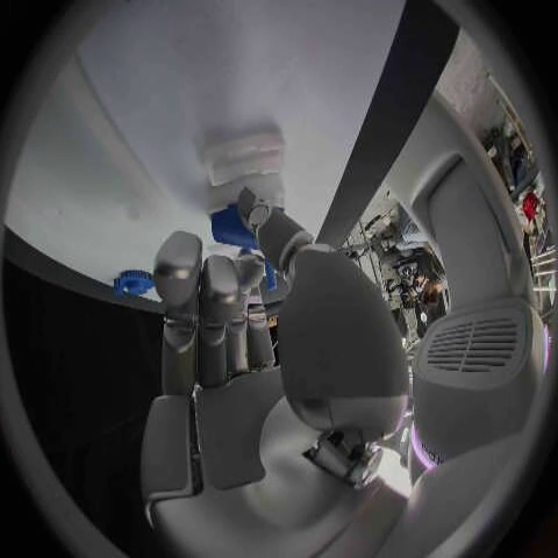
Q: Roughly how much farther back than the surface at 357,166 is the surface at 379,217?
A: ~1841 mm.
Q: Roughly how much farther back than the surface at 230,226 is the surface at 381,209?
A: ~1709 mm.
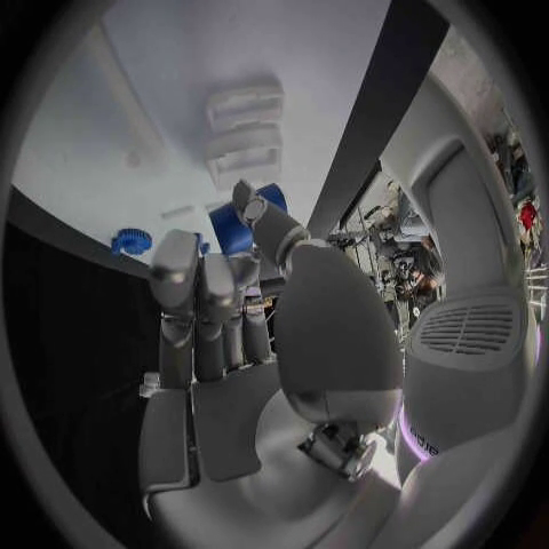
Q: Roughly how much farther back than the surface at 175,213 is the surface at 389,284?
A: ~2346 mm.
